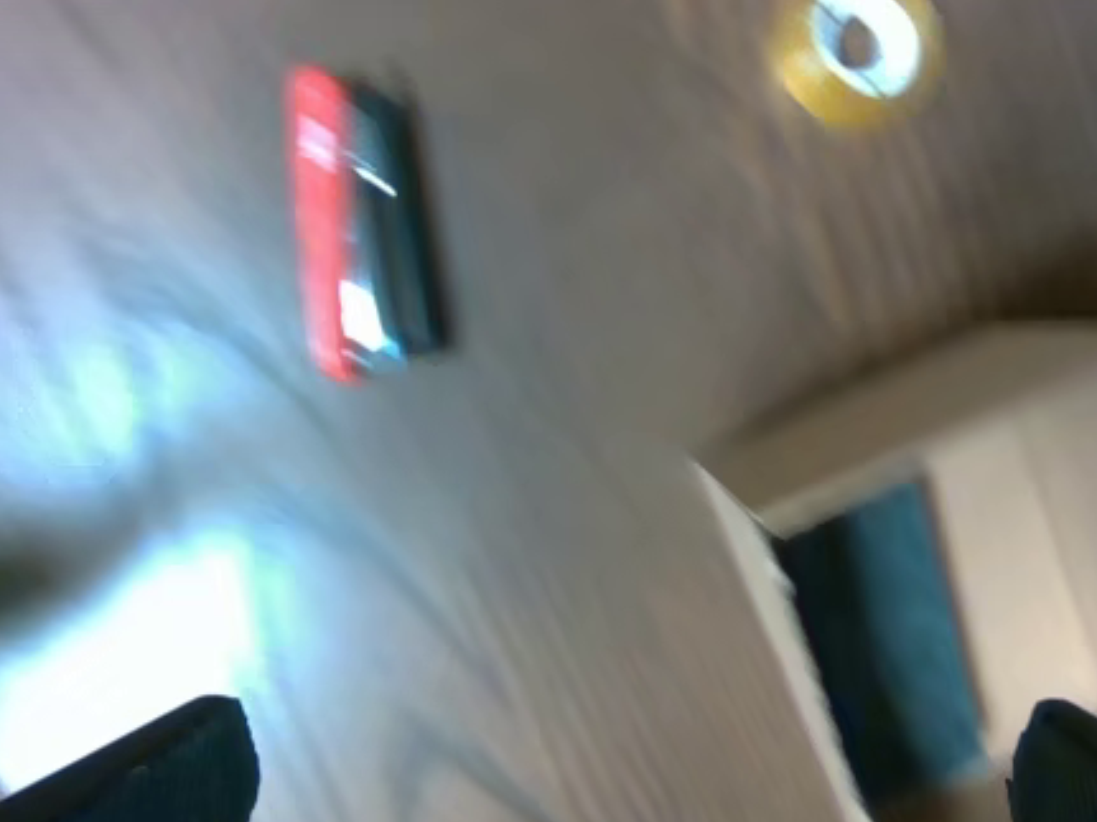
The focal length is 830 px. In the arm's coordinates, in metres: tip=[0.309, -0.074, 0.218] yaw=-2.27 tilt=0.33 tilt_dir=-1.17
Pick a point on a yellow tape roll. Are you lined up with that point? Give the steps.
Yellow tape roll: pixel (856, 41)
Going straight down, the gripper lands at: (535, 442)
Offset right in the picture ≈ 0.116 m
Offset up in the picture ≈ 0.148 m
Picture right, in the arm's axes = (cos(yaw), sin(yaw)) = (cos(-2.27), sin(-2.27)) = (-0.644, -0.765)
Picture up, in the arm's axes = (-sin(yaw), cos(yaw)) = (0.765, -0.644)
Move = offset right × picture right + offset up × picture up = 0.116 × (-0.644, -0.765) + 0.148 × (0.765, -0.644) = (0.039, -0.184) m
Target = tip + move = (0.309, -0.074) + (0.039, -0.184) = (0.348, -0.258) m
Length of the move = √(0.039² + (-0.184)²) = 0.188 m
Lined up (within 0.02 m)? 0.188 ≥ 0.02, so no
